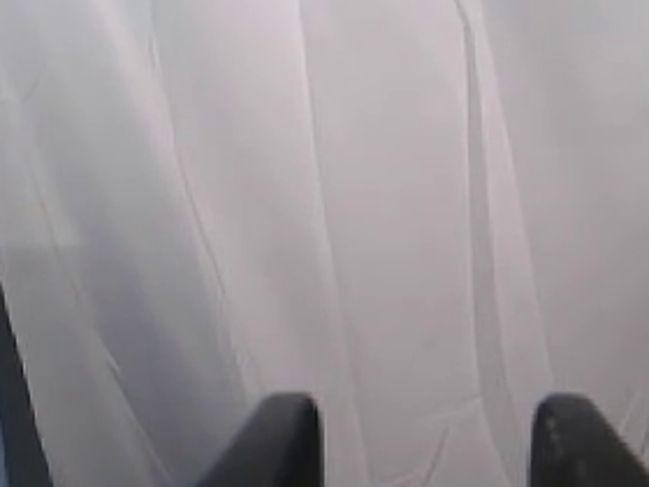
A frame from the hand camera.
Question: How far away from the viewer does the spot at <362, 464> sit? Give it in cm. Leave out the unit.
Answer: 89.4

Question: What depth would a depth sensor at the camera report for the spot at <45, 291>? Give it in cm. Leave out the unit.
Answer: 95.3

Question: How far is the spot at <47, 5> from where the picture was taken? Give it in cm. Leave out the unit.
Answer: 87.4

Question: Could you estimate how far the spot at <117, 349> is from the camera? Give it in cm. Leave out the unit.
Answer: 95.3

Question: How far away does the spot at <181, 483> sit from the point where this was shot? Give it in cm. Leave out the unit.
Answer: 97.2

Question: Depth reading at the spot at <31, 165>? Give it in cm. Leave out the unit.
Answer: 92.0

